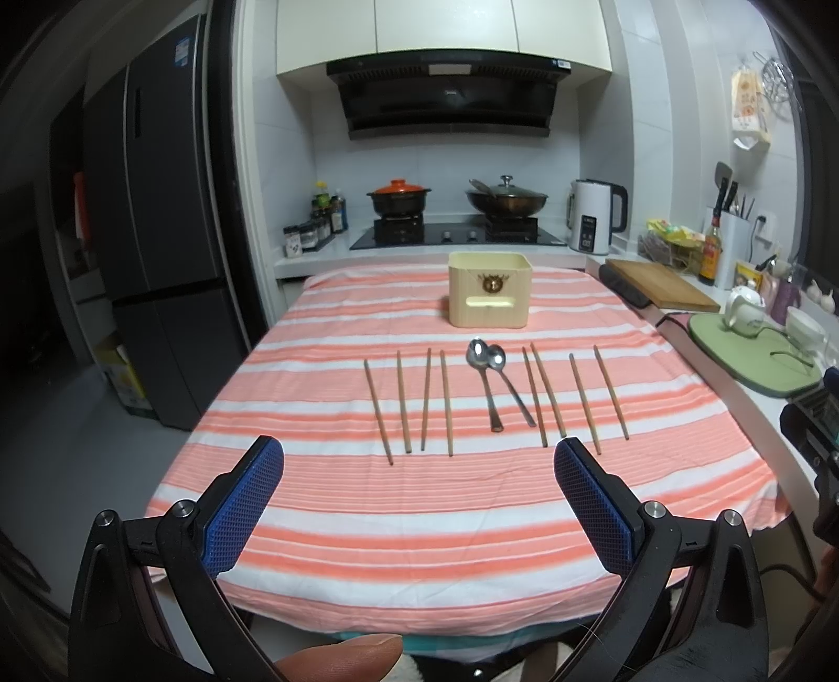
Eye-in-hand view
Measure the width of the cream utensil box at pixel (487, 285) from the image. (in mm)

158

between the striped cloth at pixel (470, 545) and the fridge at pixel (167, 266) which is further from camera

fridge

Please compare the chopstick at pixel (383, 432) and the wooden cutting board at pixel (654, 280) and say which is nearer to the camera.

chopstick

